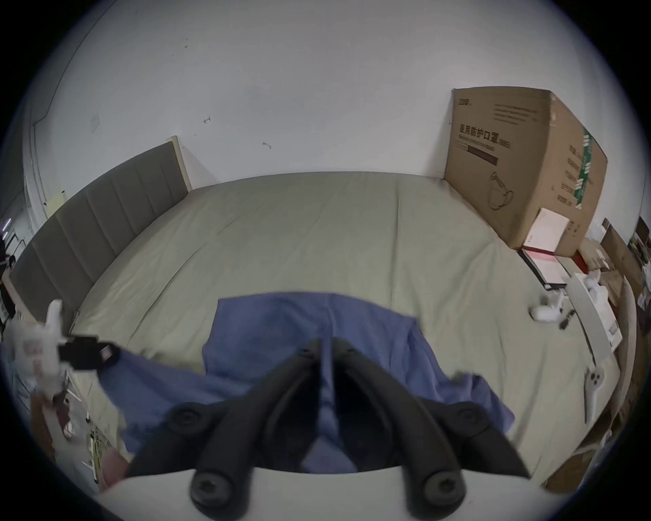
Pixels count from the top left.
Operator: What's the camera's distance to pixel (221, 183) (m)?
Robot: roughly 0.934 metres
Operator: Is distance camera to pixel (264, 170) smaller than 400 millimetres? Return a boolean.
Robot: false
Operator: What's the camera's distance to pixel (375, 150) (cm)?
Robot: roughly 81.5 centimetres
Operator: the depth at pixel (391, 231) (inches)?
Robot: roughly 18.2 inches
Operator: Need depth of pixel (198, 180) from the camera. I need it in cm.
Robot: roughly 96.5 centimetres
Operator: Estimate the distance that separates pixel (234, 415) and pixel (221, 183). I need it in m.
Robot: roughly 1.157 metres
